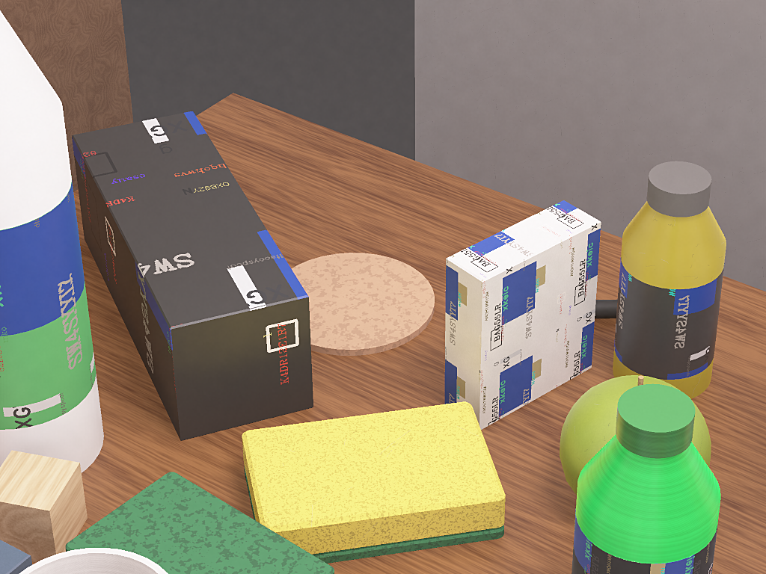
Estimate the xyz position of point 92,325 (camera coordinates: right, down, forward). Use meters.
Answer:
(-0.156, 0.021, 1.015)

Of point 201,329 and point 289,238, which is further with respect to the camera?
point 289,238

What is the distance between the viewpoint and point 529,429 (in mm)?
940

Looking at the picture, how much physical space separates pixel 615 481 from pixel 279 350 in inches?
9.39

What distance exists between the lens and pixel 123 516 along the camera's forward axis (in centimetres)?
83.9

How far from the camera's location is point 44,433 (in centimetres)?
88.8

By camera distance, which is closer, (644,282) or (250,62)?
(644,282)

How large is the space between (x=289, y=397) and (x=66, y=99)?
1.285ft

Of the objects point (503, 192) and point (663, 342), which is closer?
point (663, 342)

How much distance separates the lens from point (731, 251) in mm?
1316

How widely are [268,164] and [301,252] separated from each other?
0.323 ft

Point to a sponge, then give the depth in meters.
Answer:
(376, 482), 0.868 meters

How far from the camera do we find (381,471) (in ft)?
2.870

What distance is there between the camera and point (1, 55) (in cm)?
79.6

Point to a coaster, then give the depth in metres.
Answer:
[363,303], 1.022 metres

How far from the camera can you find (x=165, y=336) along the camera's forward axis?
0.909 metres

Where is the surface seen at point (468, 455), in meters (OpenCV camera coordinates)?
(0.040, 0.079, 0.883)

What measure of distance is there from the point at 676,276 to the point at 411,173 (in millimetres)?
266

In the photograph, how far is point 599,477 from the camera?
2.450 ft
